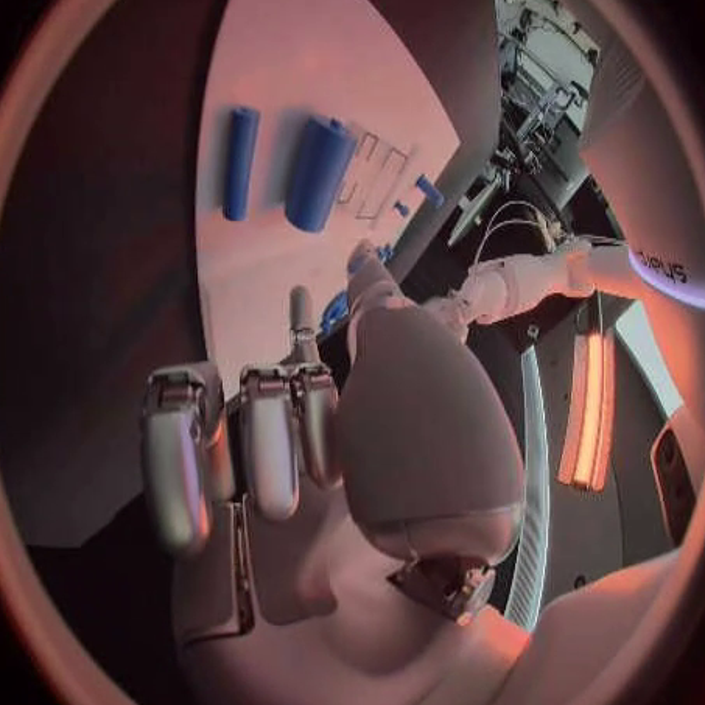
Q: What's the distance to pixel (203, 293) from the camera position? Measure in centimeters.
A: The depth is 13 centimeters.
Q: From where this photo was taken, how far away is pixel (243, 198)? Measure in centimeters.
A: Its depth is about 9 centimeters.
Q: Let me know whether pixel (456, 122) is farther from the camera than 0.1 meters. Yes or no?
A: yes
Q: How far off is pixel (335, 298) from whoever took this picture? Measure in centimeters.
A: It's roughly 36 centimeters from the lens.
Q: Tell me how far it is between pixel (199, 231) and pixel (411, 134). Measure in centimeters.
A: It's about 21 centimeters.
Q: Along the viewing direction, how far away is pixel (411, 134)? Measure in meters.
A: Pixel (411, 134) sits about 0.17 meters away.
